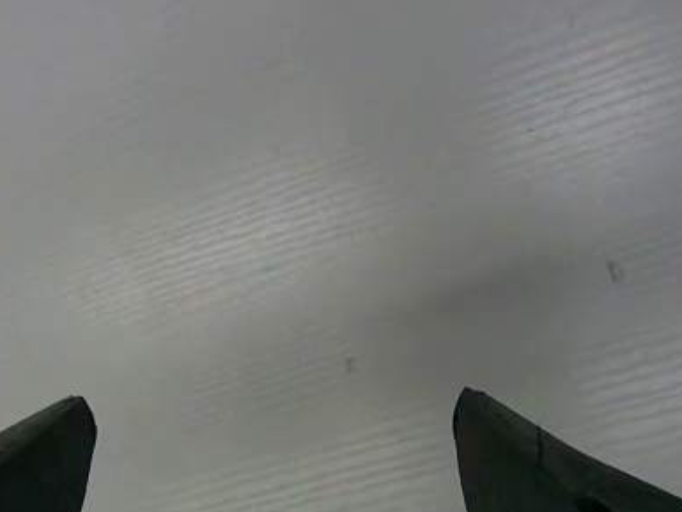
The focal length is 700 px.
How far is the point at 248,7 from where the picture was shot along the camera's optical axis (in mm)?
245

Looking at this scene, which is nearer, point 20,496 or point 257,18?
point 20,496

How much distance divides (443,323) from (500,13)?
100 mm

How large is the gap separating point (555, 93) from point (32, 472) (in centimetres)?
18.6

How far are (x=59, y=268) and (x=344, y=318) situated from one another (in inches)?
4.60

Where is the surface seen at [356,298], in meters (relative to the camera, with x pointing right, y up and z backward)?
(0.005, -0.015, -0.246)

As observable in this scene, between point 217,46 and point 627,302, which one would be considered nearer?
point 627,302

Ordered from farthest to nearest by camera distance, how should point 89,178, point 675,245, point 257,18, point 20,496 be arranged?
point 89,178, point 257,18, point 675,245, point 20,496

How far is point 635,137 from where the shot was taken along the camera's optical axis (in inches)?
8.73

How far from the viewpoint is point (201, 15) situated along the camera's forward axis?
0.250 m

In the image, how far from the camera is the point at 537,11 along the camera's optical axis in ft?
0.738

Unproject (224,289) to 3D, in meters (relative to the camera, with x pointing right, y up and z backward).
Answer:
(-0.043, -0.013, -0.257)

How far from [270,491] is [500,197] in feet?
0.448

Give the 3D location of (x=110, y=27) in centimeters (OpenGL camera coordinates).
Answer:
(-8.4, 8.3, -25.8)

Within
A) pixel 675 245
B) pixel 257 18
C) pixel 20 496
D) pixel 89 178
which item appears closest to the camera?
pixel 20 496

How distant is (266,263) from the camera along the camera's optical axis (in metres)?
0.252

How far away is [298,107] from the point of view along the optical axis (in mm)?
245

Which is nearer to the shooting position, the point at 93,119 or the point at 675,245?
the point at 675,245

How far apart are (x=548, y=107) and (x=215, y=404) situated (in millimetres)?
156

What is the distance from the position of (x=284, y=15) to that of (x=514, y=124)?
3.35 inches

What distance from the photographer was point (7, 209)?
275 mm

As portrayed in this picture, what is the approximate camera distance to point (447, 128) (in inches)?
9.22

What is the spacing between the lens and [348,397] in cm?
25.0
